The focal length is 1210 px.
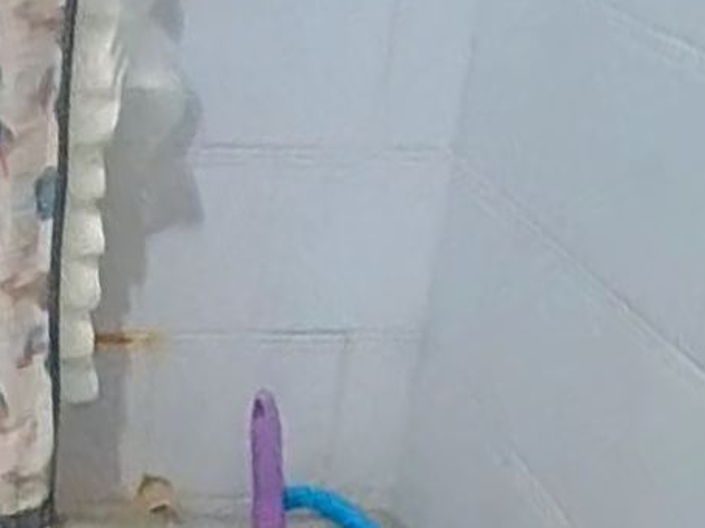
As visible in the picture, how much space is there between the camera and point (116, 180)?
81.4cm

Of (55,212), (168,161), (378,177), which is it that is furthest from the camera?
(378,177)

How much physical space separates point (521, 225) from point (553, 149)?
0.060 m

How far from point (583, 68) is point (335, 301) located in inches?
9.69

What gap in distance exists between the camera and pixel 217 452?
3.159 feet

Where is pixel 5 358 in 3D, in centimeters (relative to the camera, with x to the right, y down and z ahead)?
(-22.2, 6.2, 76.4)

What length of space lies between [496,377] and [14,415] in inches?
14.41

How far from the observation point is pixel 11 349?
2.505 ft

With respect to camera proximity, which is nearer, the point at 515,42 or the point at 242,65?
the point at 242,65

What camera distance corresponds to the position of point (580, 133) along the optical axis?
0.920 meters

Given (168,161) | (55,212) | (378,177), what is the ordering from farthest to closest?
(378,177) → (168,161) → (55,212)

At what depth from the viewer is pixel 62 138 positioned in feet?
2.376

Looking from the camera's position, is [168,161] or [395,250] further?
[395,250]

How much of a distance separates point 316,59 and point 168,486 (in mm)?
359

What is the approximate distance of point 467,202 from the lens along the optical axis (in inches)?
36.52

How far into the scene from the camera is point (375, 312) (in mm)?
954

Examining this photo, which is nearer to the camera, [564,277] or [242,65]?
[242,65]

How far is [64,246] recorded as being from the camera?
2.471 ft

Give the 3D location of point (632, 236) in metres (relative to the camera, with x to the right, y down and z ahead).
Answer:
(0.196, -0.022, 0.931)

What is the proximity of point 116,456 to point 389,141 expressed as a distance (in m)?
0.319

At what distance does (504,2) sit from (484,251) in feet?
0.603

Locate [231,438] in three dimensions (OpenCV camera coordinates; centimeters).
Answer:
(-9.5, 13.6, 96.2)

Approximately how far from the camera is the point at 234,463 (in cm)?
97.4
